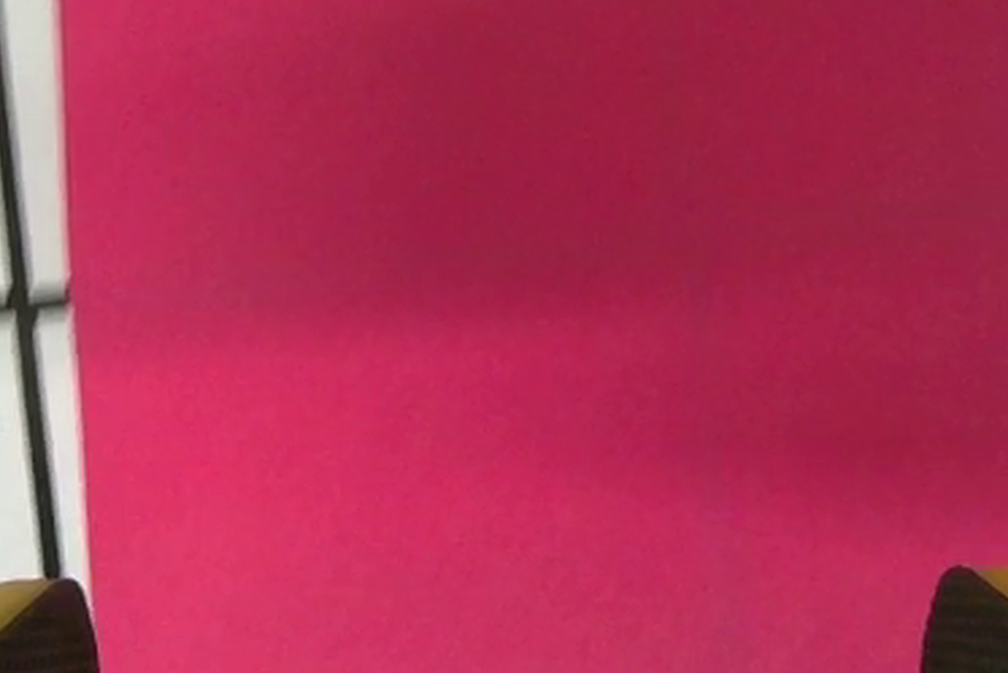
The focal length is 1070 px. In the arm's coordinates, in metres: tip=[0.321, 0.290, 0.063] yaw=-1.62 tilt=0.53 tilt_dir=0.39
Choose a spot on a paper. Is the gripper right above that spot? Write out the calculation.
Paper: pixel (706, 363)
Going straight down, the gripper lands at: (599, 495)
Error right in the image ≈ 0.015 m
Error up in the image ≈ 0.019 m
Image right, in the arm's axes = (cos(yaw), sin(yaw)) = (cos(-1.62), sin(-1.62)) = (-0.049, -0.999)
Image up, in the arm's axes = (-sin(yaw), cos(yaw)) = (0.999, -0.049)
Move = error right * image right + error up * image up = 0.015 * (-0.049, -0.999) + 0.019 * (0.999, -0.049) = (0.018, -0.016) m
Target = tip + move = (0.321, 0.290) + (0.018, -0.016) = (0.339, 0.274) m
Length of the move = sqrt(0.018^2 + (-0.016)^2) = 0.024 m
Lined up (within 0.02 m)? 0.024 >= 0.02, so no
